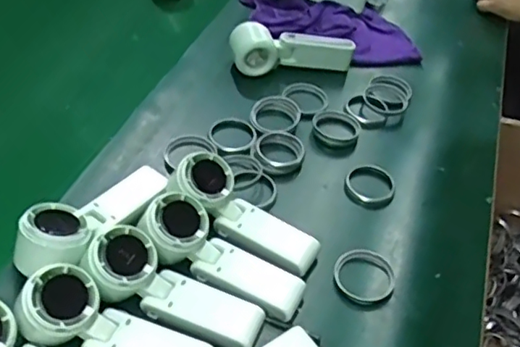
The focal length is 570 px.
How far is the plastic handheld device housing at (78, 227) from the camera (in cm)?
55.6
